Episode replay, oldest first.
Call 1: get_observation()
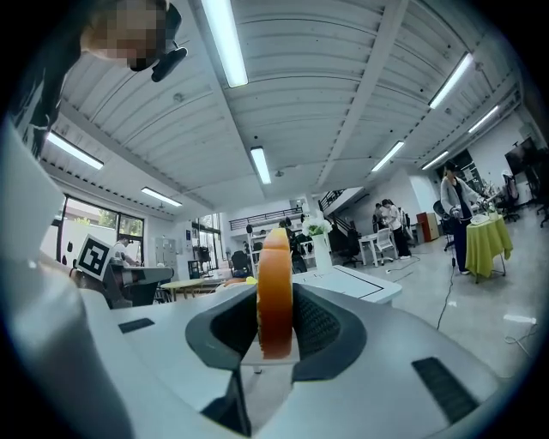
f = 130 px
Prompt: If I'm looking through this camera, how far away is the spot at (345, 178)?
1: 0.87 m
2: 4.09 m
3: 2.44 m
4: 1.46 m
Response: 2

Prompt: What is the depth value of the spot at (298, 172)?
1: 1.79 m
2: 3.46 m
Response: 2

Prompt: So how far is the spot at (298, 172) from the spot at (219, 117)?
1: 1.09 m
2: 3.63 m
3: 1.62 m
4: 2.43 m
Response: 4

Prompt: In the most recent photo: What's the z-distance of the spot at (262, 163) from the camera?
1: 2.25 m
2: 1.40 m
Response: 1

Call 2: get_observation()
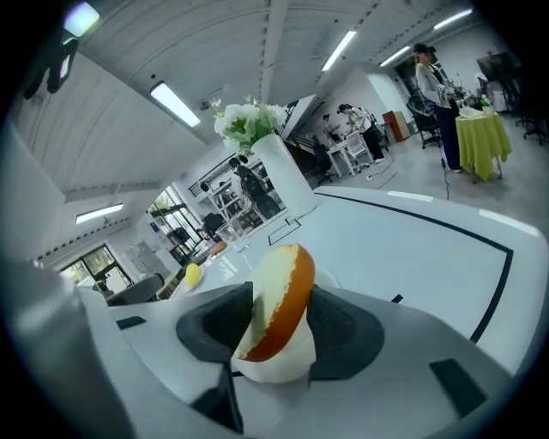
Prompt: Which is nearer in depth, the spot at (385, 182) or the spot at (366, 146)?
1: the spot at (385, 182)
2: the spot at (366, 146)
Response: 1

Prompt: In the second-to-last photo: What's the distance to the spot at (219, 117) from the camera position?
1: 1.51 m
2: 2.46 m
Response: 1

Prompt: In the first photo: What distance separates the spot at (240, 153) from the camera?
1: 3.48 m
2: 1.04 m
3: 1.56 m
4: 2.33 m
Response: 4

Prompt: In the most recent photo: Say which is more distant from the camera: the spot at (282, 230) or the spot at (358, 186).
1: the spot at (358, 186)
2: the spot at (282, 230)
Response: 1

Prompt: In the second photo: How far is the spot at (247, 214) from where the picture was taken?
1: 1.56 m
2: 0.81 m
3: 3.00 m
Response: 3

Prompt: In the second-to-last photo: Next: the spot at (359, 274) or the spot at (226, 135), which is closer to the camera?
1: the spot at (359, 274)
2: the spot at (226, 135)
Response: 1

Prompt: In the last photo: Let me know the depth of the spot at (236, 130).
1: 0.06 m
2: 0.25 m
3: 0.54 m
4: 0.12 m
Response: 2

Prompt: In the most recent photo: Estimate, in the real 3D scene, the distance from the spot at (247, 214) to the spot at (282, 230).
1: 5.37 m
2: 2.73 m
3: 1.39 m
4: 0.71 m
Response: 2

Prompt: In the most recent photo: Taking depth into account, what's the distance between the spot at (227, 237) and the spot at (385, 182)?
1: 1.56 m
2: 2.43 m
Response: 2

